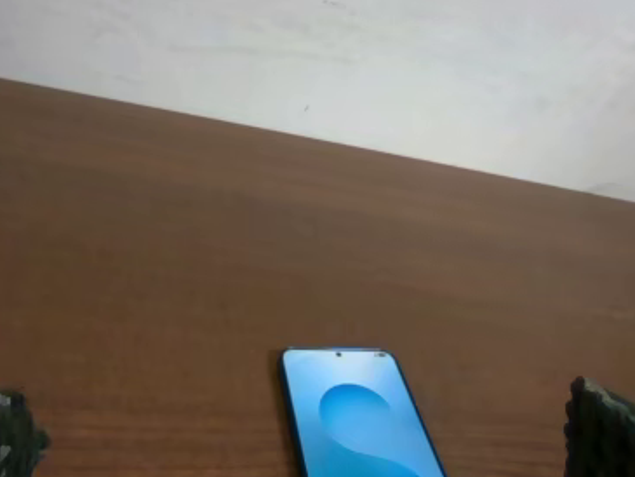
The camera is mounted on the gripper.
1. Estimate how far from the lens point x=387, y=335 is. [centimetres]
39.0cm.
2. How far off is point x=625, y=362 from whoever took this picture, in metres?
0.439m.
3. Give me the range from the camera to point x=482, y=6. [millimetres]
575mm.
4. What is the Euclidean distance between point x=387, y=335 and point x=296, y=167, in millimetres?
231mm.
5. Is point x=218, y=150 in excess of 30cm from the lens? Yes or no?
Yes.
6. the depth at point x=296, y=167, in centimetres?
56.3cm.
